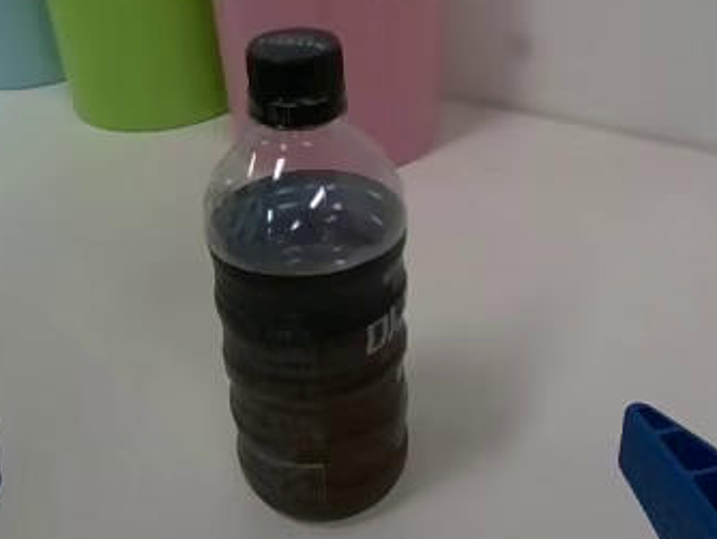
how wide the bottle seen at (308, 301) is? Answer in inches. Use a full sentence. Answer: The width across the bottle seen at (308, 301) works out to 2.6 inches.
depth of the bottle seen at (308, 301)
Answer in inches. Use a full sentence. Answer: As far as I can tell, the bottle seen at (308, 301) is 10.5 inches from the camera.
